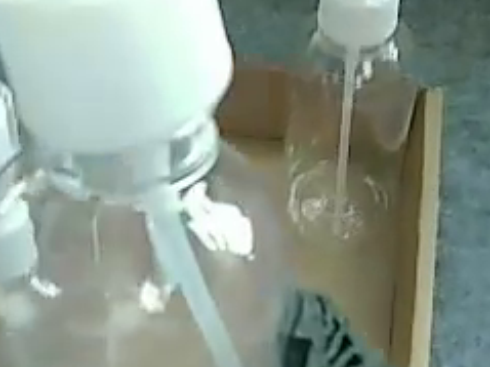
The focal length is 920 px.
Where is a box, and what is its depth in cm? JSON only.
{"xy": [386, 304], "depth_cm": 32.6}
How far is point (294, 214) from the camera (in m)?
0.351
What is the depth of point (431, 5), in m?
0.414
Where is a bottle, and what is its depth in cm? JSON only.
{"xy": [353, 93], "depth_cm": 28.5}
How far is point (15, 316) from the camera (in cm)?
10.7
